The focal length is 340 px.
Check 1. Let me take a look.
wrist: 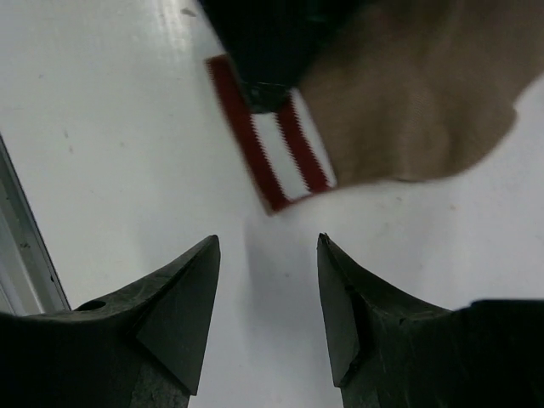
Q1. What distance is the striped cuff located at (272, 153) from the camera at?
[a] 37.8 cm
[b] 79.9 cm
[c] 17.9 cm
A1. [c]

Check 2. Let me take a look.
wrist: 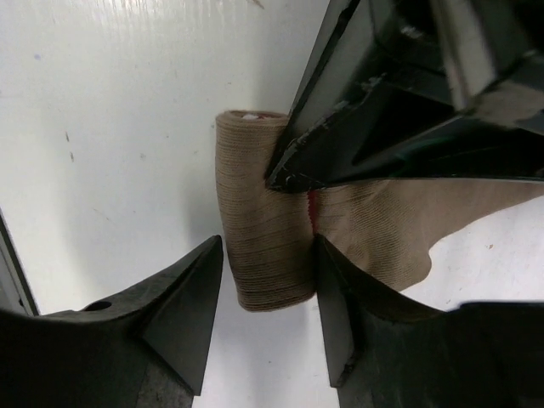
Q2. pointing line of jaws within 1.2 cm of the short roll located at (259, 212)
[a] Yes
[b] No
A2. [b]

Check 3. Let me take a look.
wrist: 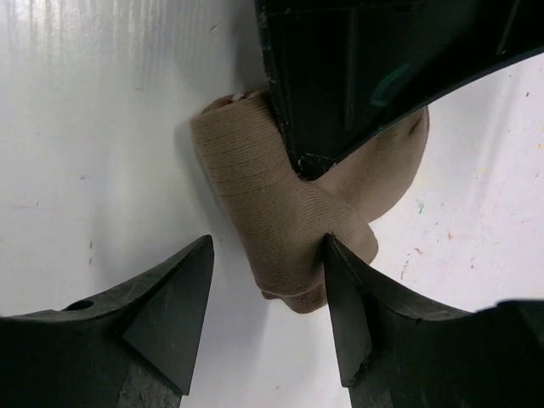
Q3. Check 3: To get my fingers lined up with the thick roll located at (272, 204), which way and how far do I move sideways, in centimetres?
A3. 0.3 cm to the right

